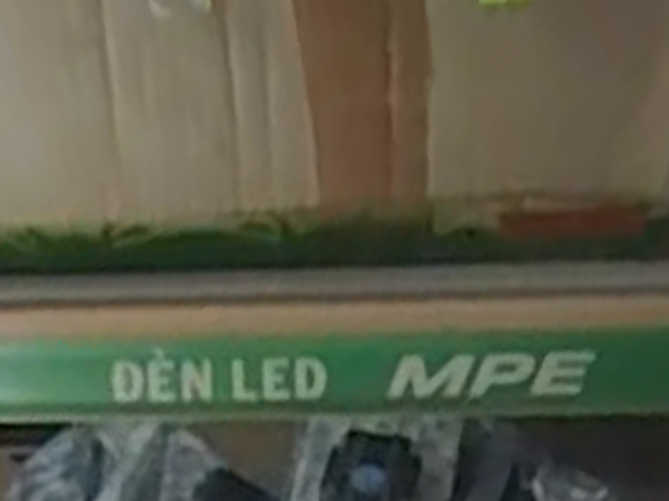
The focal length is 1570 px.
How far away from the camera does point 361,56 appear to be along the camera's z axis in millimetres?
573

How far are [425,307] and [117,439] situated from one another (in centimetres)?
20.7

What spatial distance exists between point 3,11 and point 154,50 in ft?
0.191

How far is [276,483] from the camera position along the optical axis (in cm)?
72.6

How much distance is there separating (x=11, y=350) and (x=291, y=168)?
0.412ft

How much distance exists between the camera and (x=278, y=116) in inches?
23.01

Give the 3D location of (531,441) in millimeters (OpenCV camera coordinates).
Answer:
(92, 89, 740)

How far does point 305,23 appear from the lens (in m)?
0.567

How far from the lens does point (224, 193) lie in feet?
1.968

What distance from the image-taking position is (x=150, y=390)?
0.586m

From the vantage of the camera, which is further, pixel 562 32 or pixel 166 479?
pixel 166 479

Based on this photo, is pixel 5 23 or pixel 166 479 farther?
pixel 166 479

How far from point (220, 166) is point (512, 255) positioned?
4.58 inches

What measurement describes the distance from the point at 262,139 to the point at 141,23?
61 mm

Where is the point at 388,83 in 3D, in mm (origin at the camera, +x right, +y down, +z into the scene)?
(19, -60, 581)

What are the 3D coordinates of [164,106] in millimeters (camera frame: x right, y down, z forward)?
(-63, -53, 583)

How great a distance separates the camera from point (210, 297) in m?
0.589

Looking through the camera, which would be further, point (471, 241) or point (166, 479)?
point (166, 479)

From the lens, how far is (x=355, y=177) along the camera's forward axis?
1.953ft

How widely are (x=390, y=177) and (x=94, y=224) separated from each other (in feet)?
0.378

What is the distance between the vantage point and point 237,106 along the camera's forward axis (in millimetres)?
580
